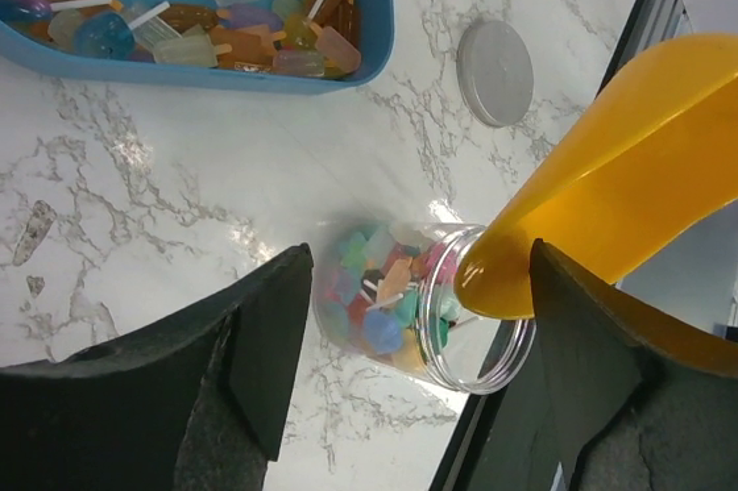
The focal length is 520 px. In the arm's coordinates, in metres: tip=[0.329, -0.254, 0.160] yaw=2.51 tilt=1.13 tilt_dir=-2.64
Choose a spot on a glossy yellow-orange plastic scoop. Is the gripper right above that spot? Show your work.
Glossy yellow-orange plastic scoop: at (708, 112)
Going straight down, the gripper lands at: (219, 245)
Offset right in the image ≈ 0.072 m
Offset up in the image ≈ 0.044 m
Image right, in the arm's axes = (cos(yaw), sin(yaw)) = (cos(2.51), sin(2.51)) = (-0.807, 0.590)
Image up, in the arm's axes = (-sin(yaw), cos(yaw)) = (-0.590, -0.807)
Move = offset right × image right + offset up × image up = 0.072 × (-0.807, 0.590) + 0.044 × (-0.590, -0.807) = (-0.084, 0.007) m
New position = tip + move = (0.329, -0.254) + (-0.084, 0.007) = (0.245, -0.247) m
Length of the move = √((-0.084)² + 0.007²) = 0.084 m
Lined up (within 0.02 m)? 0.084 ≥ 0.02, so no
